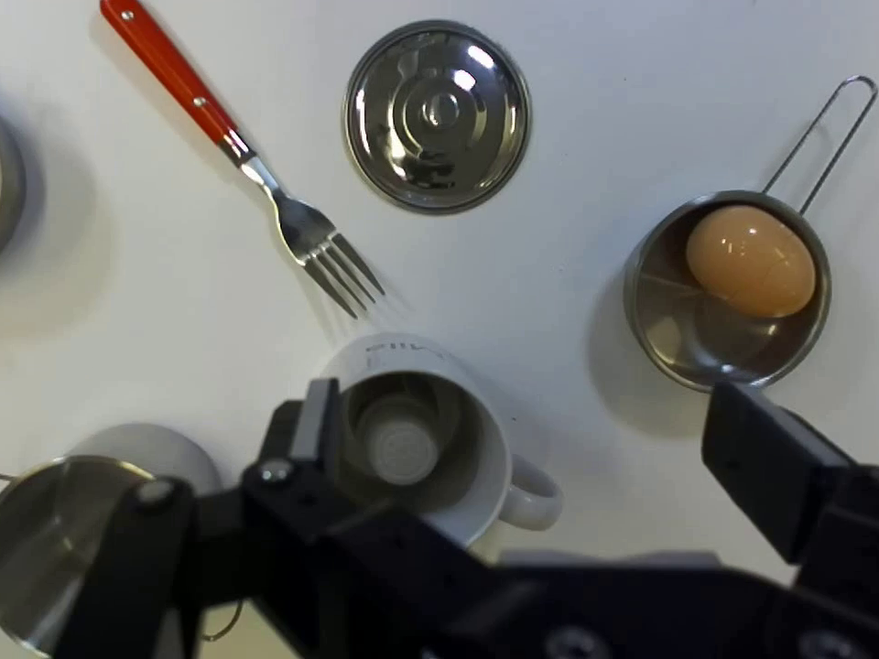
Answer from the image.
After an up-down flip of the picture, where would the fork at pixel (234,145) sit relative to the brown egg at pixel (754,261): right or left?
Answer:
left
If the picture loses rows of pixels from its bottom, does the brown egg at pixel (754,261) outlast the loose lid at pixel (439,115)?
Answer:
no
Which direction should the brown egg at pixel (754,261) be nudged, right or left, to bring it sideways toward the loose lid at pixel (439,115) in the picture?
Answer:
left
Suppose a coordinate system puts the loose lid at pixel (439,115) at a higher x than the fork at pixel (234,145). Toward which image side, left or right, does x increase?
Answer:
right
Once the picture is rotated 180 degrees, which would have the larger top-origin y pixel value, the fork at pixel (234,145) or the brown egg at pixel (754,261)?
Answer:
the fork
